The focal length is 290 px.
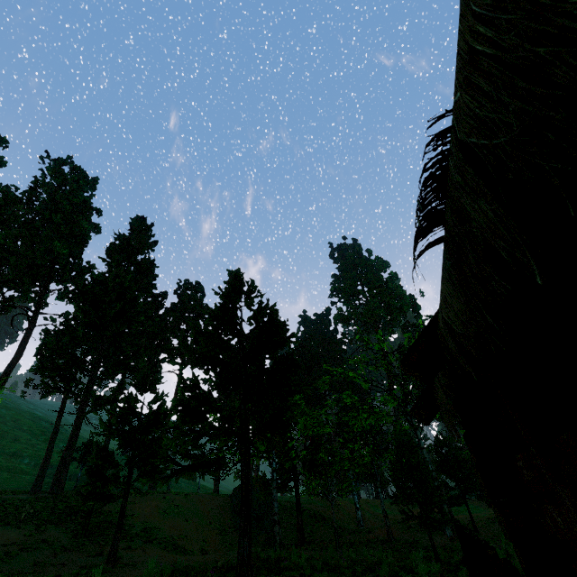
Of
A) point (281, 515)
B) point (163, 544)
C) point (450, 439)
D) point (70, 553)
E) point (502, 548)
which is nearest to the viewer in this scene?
point (502, 548)

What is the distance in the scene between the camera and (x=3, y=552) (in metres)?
13.3

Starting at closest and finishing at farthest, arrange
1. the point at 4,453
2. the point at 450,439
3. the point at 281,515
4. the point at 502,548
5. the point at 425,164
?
the point at 425,164, the point at 502,548, the point at 281,515, the point at 4,453, the point at 450,439

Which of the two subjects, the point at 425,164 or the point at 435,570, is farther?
the point at 435,570

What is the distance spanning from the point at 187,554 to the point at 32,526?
901 centimetres

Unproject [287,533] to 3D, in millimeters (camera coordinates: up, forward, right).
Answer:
(-21012, 24766, -116)

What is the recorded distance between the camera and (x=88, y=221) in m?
34.6

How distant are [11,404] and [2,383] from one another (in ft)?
193

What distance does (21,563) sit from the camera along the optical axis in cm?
1243

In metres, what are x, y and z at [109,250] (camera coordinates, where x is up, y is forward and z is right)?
(4.85, 36.53, -22.66)

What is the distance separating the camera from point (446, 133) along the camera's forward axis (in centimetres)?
132

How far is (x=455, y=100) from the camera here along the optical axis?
1072mm

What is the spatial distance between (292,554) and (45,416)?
325ft

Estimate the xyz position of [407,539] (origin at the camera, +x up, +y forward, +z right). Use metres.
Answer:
(-15.73, 18.08, 7.43)

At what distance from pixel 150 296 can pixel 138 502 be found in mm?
23307

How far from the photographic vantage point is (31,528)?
16.3 meters

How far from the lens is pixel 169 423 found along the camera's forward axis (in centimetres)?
1566

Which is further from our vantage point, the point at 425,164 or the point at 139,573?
the point at 139,573

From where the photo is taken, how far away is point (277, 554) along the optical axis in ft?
28.2

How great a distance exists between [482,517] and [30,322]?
150 feet

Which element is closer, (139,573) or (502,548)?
(502,548)

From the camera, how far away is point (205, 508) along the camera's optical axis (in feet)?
77.4

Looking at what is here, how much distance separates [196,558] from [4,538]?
9955mm
